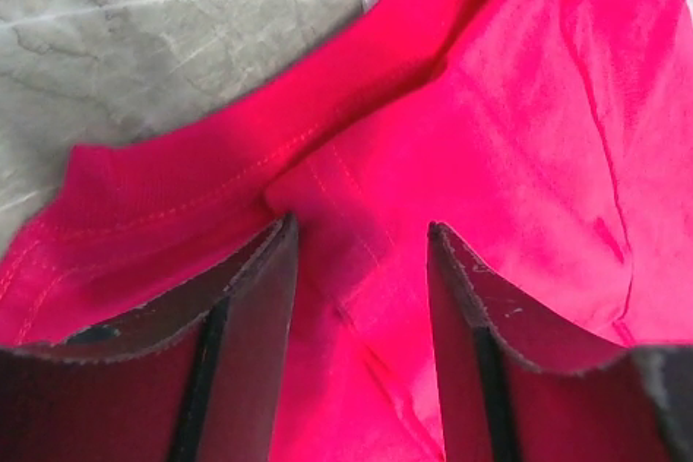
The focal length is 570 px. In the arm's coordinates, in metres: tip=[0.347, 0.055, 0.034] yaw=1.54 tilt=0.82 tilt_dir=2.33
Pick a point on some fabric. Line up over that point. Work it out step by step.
Fabric: at (518, 101)
Going straight down, the gripper lands at: (346, 222)
Gap right in the image ≈ 0.064 m
Gap up in the image ≈ 0.025 m
Image right, in the arm's axes = (cos(yaw), sin(yaw)) = (cos(1.54), sin(1.54)) = (0.031, 1.000)
Image up, in the arm's axes = (-sin(yaw), cos(yaw)) = (-1.000, 0.031)
Move = gap right × image right + gap up × image up = 0.064 × (0.031, 1.000) + 0.025 × (-1.000, 0.031) = (-0.023, 0.065) m
Goal = tip + move = (0.347, 0.055) + (-0.023, 0.065) = (0.324, 0.120) m
Length of the move = √((-0.023)² + 0.065²) = 0.069 m
Already lined up (within 0.02 m)? 0.069 ≥ 0.02, so no
